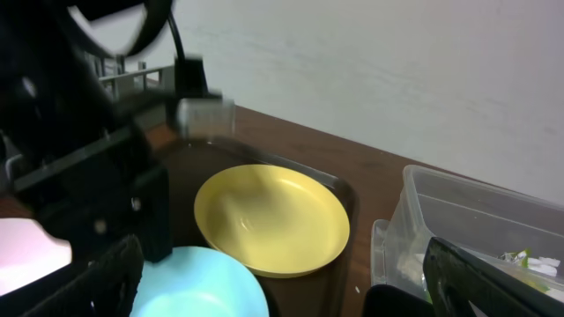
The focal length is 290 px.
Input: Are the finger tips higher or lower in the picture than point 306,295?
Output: higher
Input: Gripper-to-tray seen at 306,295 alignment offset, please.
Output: 2.5 cm right, then 16.3 cm down
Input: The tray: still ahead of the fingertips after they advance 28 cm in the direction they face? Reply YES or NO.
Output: NO
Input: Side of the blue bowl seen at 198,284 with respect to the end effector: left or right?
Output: left
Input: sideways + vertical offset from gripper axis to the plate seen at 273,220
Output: 0.8 cm left, then 14.5 cm down
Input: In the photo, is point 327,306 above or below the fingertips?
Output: below
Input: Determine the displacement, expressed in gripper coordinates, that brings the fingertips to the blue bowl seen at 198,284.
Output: 7.0 cm left, then 13.0 cm down, then 10.4 cm forward
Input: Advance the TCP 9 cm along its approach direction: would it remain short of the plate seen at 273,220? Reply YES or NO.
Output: YES
